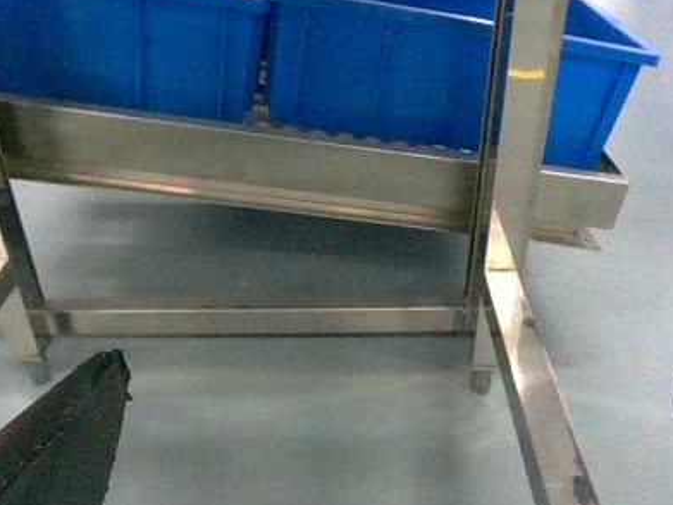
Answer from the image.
the point at (570, 226) or the point at (107, 467) nearer camera: The point at (107, 467)
viewer distance to the point at (37, 333): 0.882 m
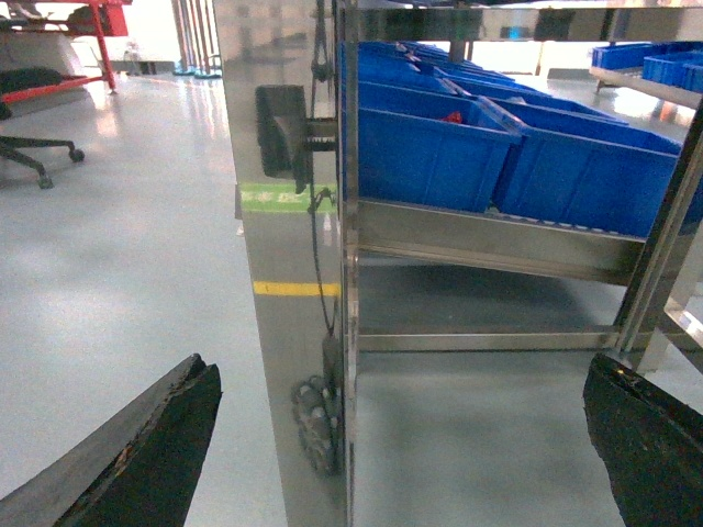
the point at (436, 199) or the point at (64, 484) nearer camera: The point at (64, 484)
viewer distance to the point at (617, 213): 0.896 m
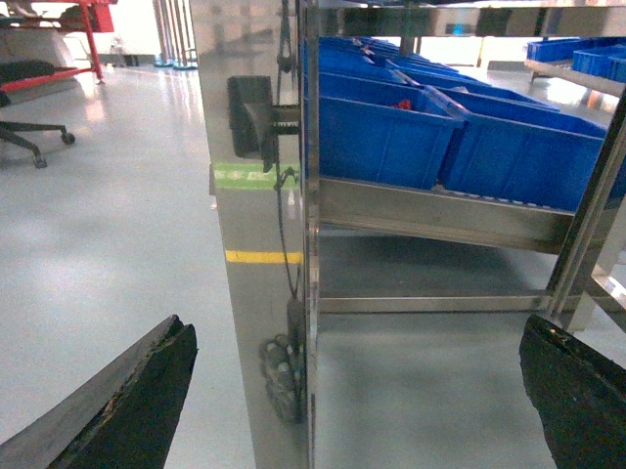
the point at (577, 334) or the point at (600, 191) nearer camera: The point at (600, 191)
viewer distance to the point at (385, 161): 0.845 m
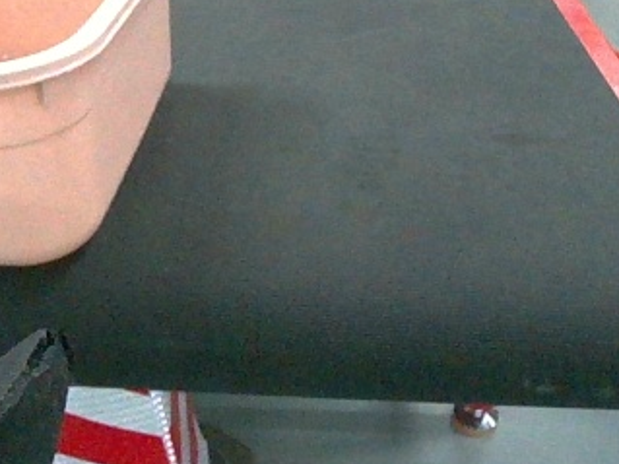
the point at (530, 191) or the point at (57, 435) nearer camera: The point at (57, 435)
viewer distance to the point at (581, 381): 0.465 m
